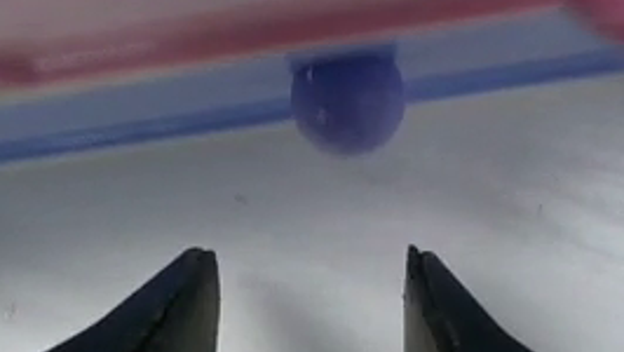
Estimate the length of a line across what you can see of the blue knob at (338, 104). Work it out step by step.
Physical size ≈ 1.8 cm
Opposite edges: (294, 112), (405, 94)
Size in pixels = √((405 - 294)² + (112 - 94)²) = 112 px
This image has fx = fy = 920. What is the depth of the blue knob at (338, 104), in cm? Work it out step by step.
Distance = focal length × physical size / size in pixels = 920 × 1.8 / 112 = 14.8 cm
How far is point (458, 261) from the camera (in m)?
0.19
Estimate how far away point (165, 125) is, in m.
0.19
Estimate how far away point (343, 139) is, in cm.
14.8
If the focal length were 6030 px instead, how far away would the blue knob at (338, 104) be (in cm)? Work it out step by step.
Distance = focal length × physical size / size in pixels = 6030 × 1.8 / 112 = 96.9 cm
